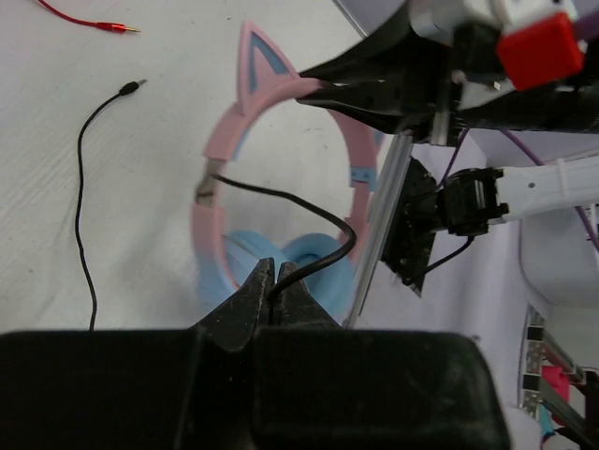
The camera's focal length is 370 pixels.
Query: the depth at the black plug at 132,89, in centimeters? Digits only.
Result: 35.2
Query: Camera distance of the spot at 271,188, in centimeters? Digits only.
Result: 44.4
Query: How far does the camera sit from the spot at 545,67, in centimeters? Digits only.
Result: 16.2
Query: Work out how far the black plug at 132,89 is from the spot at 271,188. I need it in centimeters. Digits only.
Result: 18.1
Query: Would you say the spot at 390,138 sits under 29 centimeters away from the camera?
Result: no
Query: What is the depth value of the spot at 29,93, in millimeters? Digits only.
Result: 299
